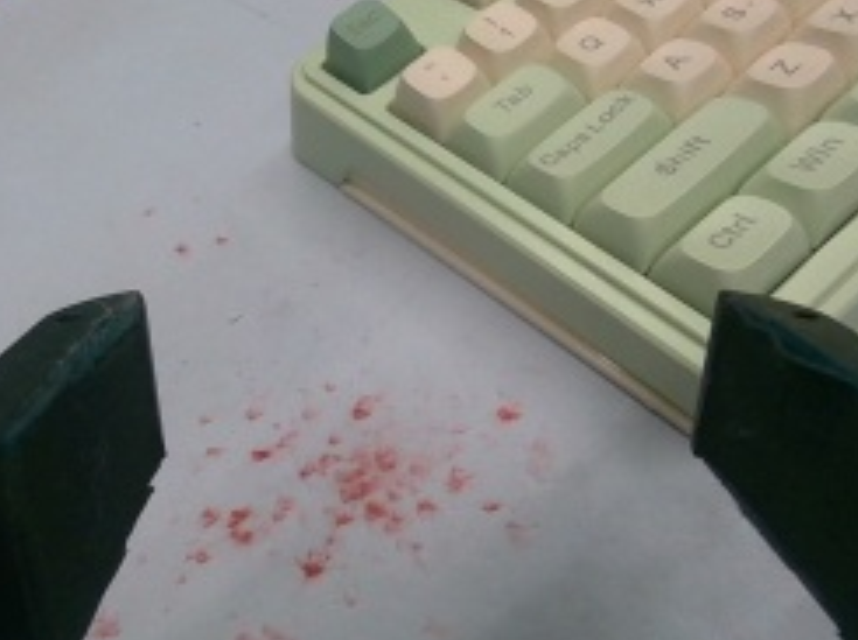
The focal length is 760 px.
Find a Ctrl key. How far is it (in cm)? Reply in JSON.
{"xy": [740, 250], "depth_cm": 12.9}
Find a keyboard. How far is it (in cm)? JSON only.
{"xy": [649, 138], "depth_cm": 15.1}
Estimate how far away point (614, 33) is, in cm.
16.6
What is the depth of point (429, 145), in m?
0.168
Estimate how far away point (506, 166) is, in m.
0.158
